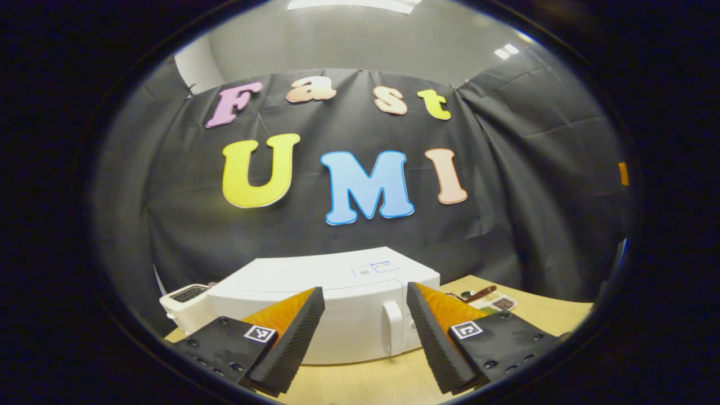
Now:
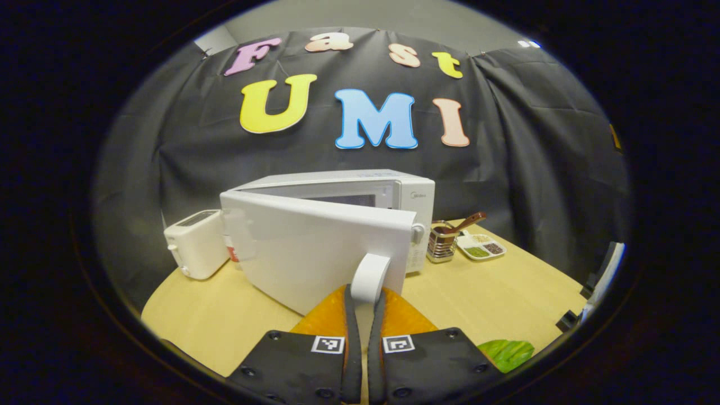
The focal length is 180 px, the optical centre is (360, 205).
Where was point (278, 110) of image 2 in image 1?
[262, 180]
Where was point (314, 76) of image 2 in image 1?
[296, 137]
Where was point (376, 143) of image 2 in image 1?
[369, 215]
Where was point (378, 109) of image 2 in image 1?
[368, 174]
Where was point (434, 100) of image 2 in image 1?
[426, 153]
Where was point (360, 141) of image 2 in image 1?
[352, 215]
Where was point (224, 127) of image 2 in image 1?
[208, 194]
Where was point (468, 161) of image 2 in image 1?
[468, 216]
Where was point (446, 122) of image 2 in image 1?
[441, 178]
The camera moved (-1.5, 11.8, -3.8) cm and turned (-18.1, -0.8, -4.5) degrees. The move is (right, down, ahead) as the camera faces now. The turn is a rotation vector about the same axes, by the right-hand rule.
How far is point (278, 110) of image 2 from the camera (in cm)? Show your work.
Match in image 1: (262, 180)
Lens distortion: too large to triangulate
Depth by eye ≈ 57.8 cm
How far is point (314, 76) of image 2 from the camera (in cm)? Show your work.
Match in image 1: (296, 137)
Lens distortion: too large to triangulate
Depth by eye ≈ 57.4 cm
